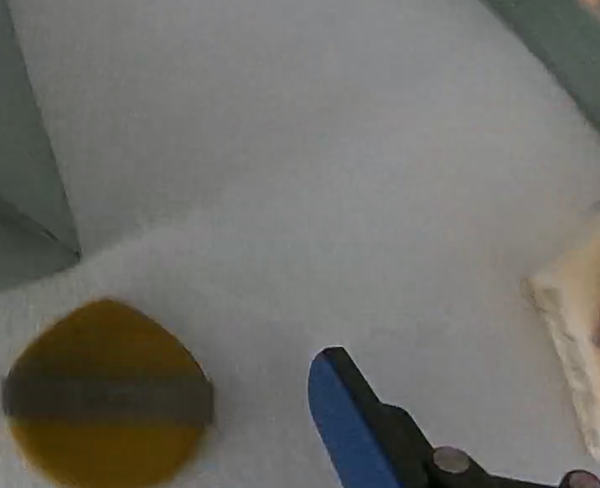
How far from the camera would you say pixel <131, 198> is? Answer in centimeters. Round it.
Approx. 19 cm

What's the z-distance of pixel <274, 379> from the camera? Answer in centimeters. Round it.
Approx. 19 cm

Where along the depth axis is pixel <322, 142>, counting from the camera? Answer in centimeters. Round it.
Approx. 21 cm

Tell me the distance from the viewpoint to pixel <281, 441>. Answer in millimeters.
Approx. 186 mm

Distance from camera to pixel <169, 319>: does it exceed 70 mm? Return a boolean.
True

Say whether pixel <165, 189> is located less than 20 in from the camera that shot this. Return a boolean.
True

